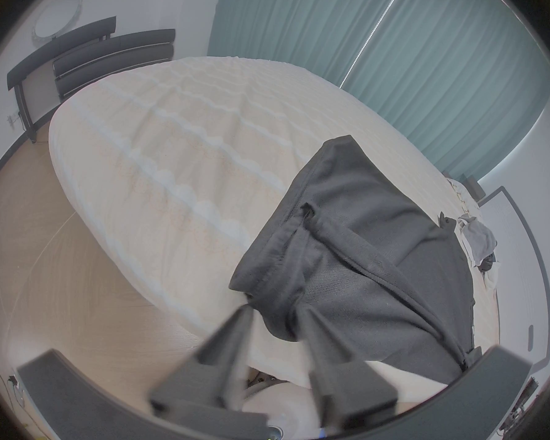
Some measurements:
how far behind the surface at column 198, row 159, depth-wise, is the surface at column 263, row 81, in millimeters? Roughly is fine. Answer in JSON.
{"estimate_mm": 226}
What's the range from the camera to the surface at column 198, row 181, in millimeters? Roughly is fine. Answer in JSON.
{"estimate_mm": 139}
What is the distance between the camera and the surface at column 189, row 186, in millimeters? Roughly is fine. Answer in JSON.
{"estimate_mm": 133}
